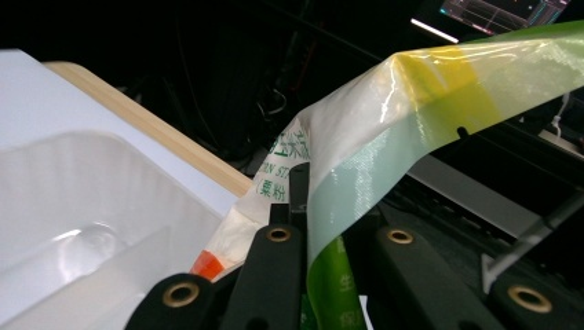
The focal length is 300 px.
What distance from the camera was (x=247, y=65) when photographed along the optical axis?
49.85 inches

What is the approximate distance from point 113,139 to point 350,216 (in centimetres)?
20.8

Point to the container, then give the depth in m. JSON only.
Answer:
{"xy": [88, 206], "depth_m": 0.245}

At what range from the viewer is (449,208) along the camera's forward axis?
1.801 meters

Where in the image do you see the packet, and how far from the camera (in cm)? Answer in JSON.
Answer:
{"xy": [413, 103], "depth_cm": 7.8}

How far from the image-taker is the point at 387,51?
4.315 ft

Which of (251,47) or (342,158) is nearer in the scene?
(342,158)

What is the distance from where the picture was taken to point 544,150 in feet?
2.706

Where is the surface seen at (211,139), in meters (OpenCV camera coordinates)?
(-0.392, -0.124, 1.463)

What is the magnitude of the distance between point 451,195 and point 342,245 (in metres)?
1.613

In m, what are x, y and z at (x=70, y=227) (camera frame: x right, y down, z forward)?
(-0.181, 0.051, 0.243)

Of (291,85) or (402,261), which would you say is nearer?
(402,261)

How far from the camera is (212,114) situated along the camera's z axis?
1.418 meters

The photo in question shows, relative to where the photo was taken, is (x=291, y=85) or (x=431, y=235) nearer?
(x=431, y=235)

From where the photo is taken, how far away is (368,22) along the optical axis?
131.4 cm

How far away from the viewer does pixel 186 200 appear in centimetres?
20.5

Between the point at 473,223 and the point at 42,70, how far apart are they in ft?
6.601

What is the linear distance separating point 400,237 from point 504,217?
167.1 centimetres

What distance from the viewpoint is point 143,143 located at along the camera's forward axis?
36.3 cm
